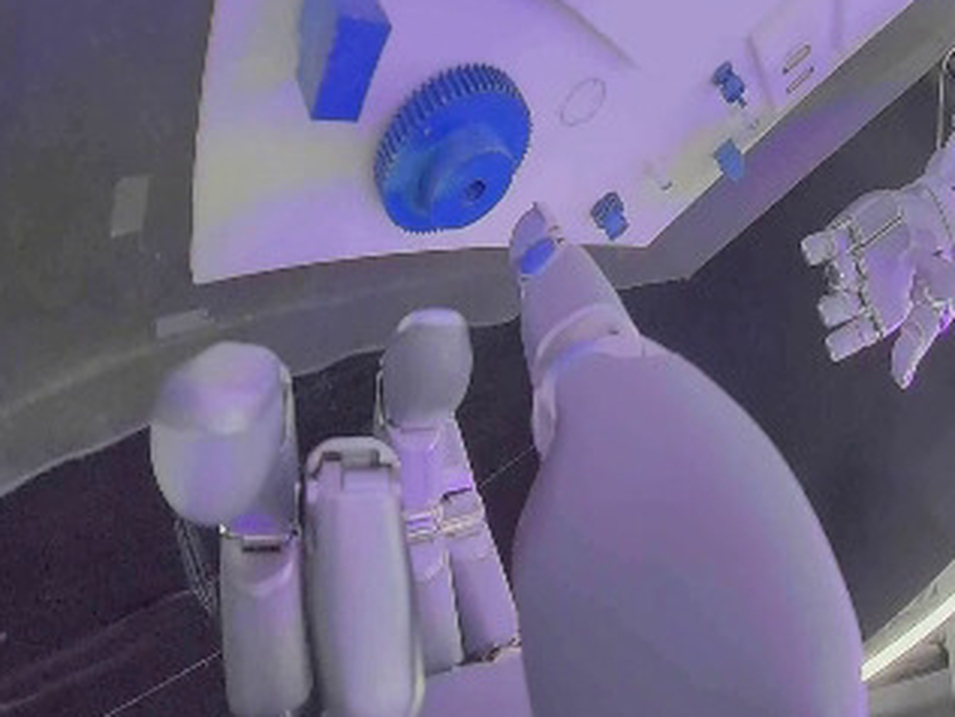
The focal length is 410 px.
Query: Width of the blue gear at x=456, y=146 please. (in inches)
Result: 2.2
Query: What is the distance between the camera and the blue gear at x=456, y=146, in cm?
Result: 11.6
